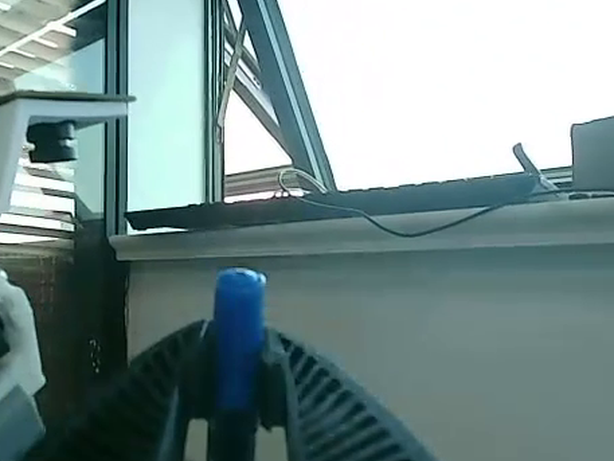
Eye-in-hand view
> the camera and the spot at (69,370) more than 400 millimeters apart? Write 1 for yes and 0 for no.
1
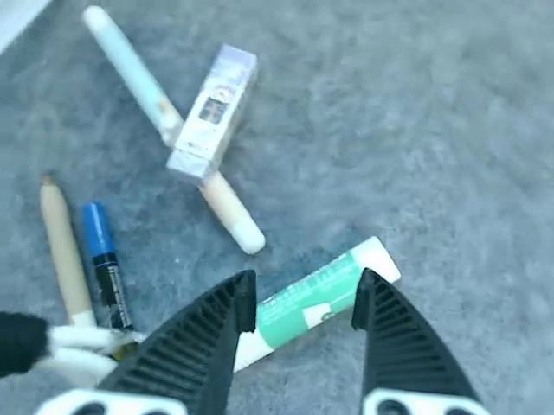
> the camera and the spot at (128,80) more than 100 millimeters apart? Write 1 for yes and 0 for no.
1
